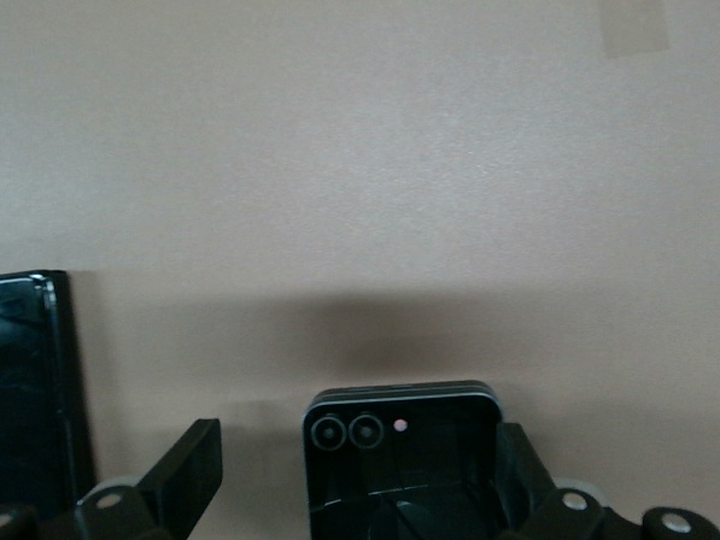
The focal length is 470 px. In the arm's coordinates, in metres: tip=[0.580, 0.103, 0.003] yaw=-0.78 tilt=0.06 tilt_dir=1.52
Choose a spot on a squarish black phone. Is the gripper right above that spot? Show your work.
Squarish black phone: pixel (403, 450)
Where the gripper would land: (360, 432)
Offset right in the image ≈ 0.015 m
Offset up in the image ≈ -0.006 m
Image right, in the arm's axes = (cos(yaw), sin(yaw)) = (cos(-0.78), sin(-0.78)) = (0.711, -0.703)
Image up, in the arm's axes = (-sin(yaw), cos(yaw)) = (0.703, 0.711)
Move = offset right * image right + offset up * image up = 0.015 * (0.711, -0.703) + (-0.006) * (0.703, 0.711) = (0.006, -0.015) m
Target = tip + move = (0.580, 0.103) + (0.006, -0.015) = (0.586, 0.088) m
Distance to move = sqrt(0.006^2 + (-0.015)^2) = 0.016 m
Lined up (within 0.02 m)? 0.016 < 0.02, so yes
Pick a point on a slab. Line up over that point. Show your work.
Slab: pixel (31, 383)
Where the gripper would land: (360, 432)
Offset right in the image ≈ -0.121 m
Offset up in the image ≈ 0.017 m
Image right, in the arm's axes = (cos(yaw), sin(yaw)) = (cos(-0.78), sin(-0.78)) = (0.711, -0.703)
Image up, in the arm's axes = (-sin(yaw), cos(yaw)) = (0.703, 0.711)
Move = offset right * image right + offset up * image up = -0.121 * (0.711, -0.703) + 0.017 * (0.703, 0.711) = (-0.074, 0.097) m
Target = tip + move = (0.580, 0.103) + (-0.074, 0.097) = (0.506, 0.200) m
Distance to move = sqrt((-0.074)^2 + 0.097^2) = 0.122 m
Lined up before the move (within 0.02 m)? 0.122 >= 0.02, so no
